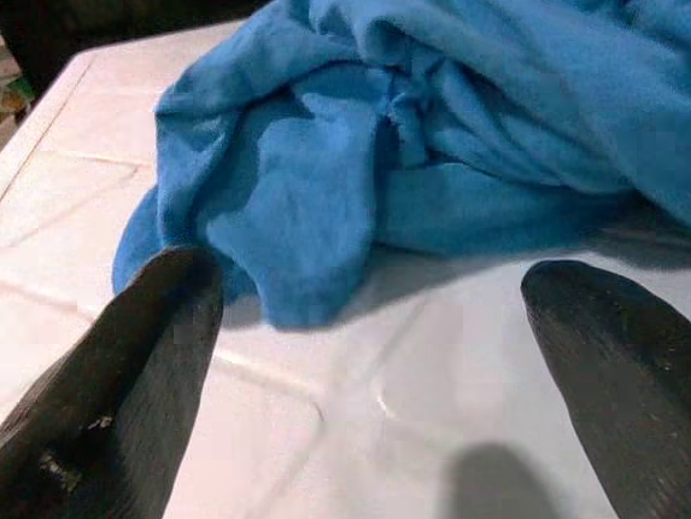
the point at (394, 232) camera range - 17.0 centimetres
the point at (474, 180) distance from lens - 16.2 centimetres
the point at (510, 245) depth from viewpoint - 17.4 centimetres
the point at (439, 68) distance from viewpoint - 15.1 centimetres
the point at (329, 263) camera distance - 16.0 centimetres
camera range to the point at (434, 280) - 17.8 centimetres
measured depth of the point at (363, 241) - 15.8 centimetres
